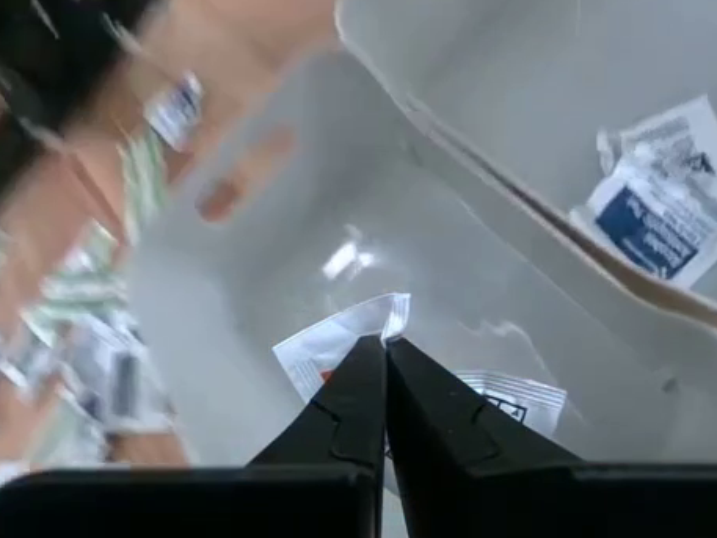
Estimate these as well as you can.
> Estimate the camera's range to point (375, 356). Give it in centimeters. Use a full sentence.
The range from the camera to point (375, 356) is 9.3 cm.
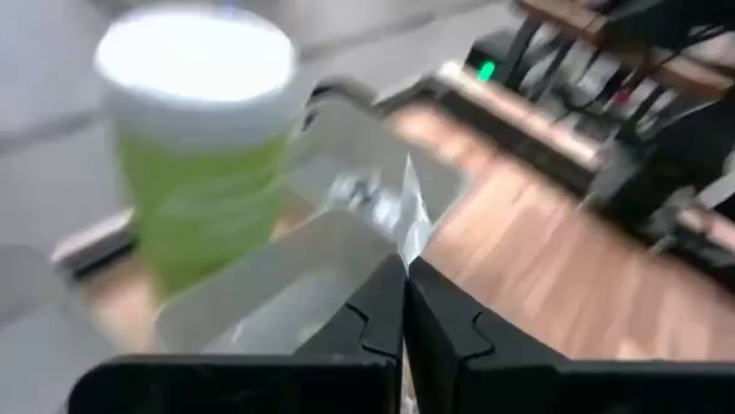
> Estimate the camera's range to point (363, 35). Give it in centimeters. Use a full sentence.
The range from the camera to point (363, 35) is 294.9 cm.
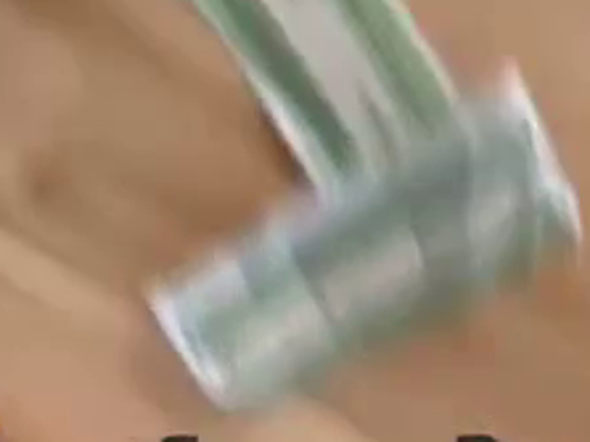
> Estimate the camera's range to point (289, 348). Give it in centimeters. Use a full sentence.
The range from the camera to point (289, 348) is 18.9 cm.
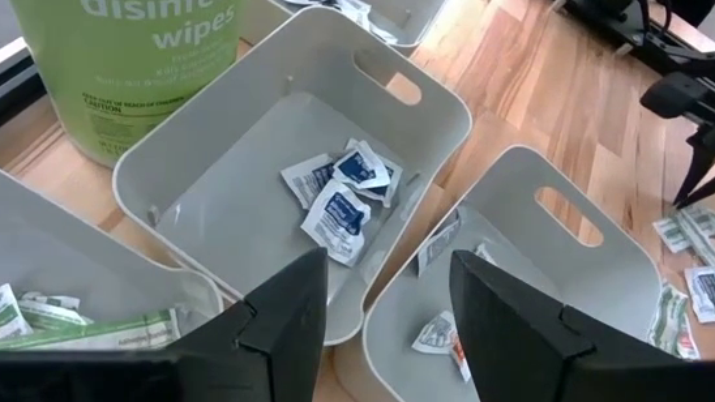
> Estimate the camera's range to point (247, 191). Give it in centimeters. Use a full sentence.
The range from the camera to point (247, 191) is 29.4 cm.
